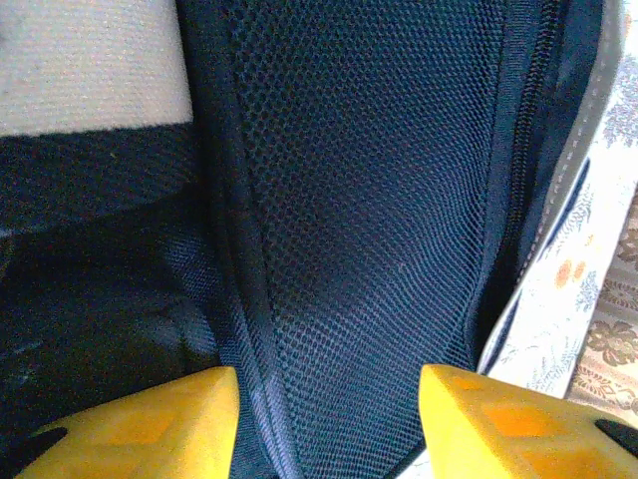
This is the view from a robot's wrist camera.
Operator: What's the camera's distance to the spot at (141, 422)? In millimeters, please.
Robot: It's 67 mm away.
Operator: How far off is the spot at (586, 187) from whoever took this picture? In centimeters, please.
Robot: Somewhere near 39.5 cm.
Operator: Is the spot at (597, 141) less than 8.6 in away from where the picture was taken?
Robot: Nope
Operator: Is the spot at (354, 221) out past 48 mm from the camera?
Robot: Yep
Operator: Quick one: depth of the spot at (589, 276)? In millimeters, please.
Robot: I'd estimate 474 mm.
